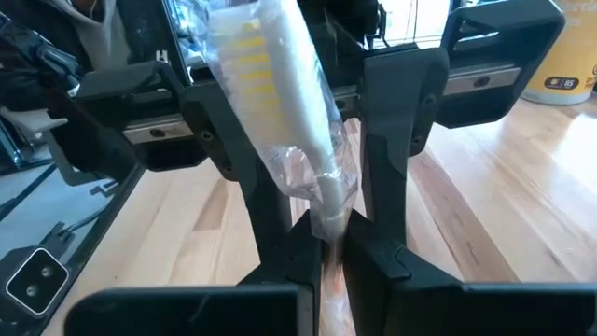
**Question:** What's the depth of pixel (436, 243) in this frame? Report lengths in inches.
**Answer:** 11.3 inches

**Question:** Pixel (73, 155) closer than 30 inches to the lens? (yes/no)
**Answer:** no

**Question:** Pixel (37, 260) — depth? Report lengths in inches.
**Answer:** 10.0 inches

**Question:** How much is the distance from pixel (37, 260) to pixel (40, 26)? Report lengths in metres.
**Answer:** 1.031 metres

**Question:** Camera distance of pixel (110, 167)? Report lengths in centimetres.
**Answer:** 105.8 centimetres

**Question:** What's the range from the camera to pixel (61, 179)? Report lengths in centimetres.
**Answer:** 187.9 centimetres

